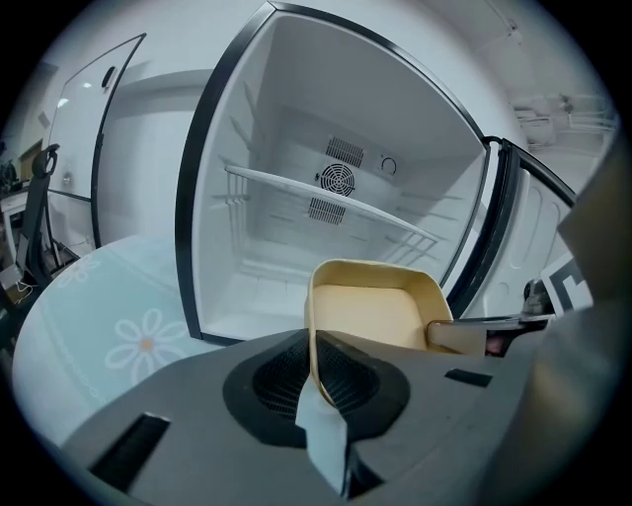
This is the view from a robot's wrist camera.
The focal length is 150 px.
Q: What distance separates the container near (370, 312) from the spot at pixel (284, 337)? Reply in plain English.
A: Looks like 4.1 inches.
Q: What distance separates the spot at pixel (414, 195) from the spot at pixel (212, 337)? Reply in plain English.
A: Looks like 19.1 inches.
Q: What distance separates the spot at pixel (405, 298) from the spot at pixel (337, 257)? Reply in plain English.
A: Looks like 9.8 inches.
Q: What distance separates the spot at pixel (410, 175) from the spot at pixel (361, 343)? Reply in plain English.
A: Looks like 16.0 inches.
